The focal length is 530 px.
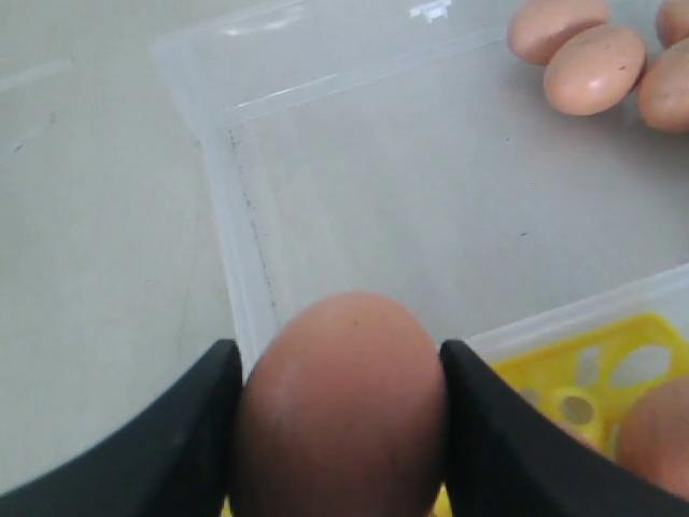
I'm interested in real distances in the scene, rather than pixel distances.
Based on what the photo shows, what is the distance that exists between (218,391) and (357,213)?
20.3 cm

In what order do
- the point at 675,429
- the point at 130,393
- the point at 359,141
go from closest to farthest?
1. the point at 675,429
2. the point at 130,393
3. the point at 359,141

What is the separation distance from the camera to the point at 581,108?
0.940ft

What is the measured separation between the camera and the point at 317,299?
26.3cm

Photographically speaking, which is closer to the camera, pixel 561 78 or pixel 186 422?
pixel 186 422

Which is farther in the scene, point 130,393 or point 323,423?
point 130,393

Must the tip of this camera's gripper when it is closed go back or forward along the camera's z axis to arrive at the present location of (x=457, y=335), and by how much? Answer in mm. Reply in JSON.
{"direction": "forward", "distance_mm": 118}

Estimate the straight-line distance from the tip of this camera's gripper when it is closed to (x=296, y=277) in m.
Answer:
0.15

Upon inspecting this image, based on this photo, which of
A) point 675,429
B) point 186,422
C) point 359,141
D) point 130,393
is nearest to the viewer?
point 186,422

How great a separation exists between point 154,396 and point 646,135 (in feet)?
0.95

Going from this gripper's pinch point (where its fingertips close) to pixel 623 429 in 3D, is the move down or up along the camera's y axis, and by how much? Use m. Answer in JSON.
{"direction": "down", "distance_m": 0.025}

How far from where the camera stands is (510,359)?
7.57 inches

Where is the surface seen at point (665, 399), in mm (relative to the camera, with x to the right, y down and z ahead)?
(89, 45, 148)

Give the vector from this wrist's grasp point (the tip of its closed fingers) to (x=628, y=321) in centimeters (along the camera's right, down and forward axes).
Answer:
(10.3, -0.1, 7.3)

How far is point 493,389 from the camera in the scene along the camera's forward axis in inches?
3.69

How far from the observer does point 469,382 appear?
96 millimetres

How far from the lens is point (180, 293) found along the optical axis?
28.3cm

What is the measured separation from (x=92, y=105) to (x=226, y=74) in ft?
0.41

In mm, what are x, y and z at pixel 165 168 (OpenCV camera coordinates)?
(-116, -44, 348)

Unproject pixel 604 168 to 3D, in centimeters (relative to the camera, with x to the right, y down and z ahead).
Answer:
(14.0, -3.6, 28.6)

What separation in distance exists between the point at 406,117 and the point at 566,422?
0.720 feet

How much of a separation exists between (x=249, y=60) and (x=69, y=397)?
229 mm

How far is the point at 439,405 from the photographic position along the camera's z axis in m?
0.10

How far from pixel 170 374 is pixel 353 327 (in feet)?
0.60

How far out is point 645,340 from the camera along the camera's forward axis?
19.7 centimetres

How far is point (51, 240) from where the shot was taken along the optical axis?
1.066 ft

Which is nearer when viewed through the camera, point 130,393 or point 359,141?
point 130,393
